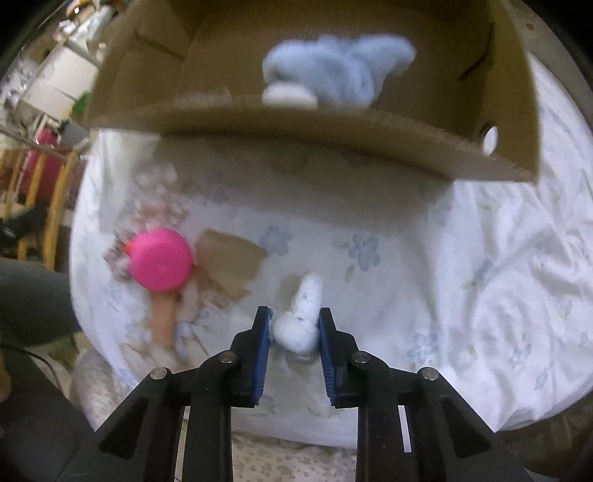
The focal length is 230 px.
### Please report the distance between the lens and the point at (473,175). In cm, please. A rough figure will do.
9 cm.

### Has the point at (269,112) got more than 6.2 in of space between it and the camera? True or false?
False.

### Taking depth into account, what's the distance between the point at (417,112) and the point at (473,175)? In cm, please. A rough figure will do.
8 cm.

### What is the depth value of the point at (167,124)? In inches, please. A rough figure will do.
5 in.

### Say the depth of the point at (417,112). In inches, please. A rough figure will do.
5 in.

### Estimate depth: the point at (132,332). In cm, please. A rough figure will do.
16 cm.

